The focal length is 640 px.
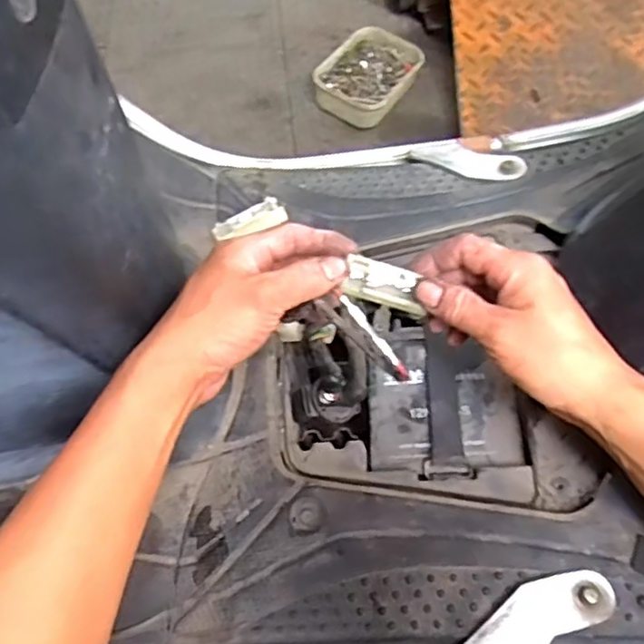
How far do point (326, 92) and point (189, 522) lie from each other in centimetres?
76.7

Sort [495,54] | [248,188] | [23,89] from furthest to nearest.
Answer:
[495,54], [248,188], [23,89]

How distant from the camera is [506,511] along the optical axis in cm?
41.6

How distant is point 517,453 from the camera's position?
1.508ft

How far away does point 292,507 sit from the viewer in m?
0.442

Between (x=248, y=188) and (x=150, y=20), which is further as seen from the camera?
(x=150, y=20)

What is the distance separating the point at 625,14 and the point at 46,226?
3.468 feet

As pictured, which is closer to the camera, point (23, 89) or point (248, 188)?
point (23, 89)

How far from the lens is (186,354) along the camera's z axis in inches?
13.51

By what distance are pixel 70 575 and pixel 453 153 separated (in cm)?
44.8

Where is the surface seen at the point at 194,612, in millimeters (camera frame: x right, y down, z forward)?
(-80, 183, 403)

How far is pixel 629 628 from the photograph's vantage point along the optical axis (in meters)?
0.376

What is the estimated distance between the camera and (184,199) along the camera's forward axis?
551 millimetres

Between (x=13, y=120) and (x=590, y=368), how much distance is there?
30.7cm

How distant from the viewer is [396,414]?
1.607 feet

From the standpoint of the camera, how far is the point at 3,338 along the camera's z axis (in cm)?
29.7

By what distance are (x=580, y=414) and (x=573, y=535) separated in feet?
0.296

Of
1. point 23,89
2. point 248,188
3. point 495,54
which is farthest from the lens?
point 495,54

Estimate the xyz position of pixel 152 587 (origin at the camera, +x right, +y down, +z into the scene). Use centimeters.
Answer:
(-10.8, 16.9, 40.9)

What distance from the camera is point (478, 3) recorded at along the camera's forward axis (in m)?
0.994

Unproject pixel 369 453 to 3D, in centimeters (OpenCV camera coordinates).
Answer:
(3.6, 9.9, 48.0)

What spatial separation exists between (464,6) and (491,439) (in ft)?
2.559
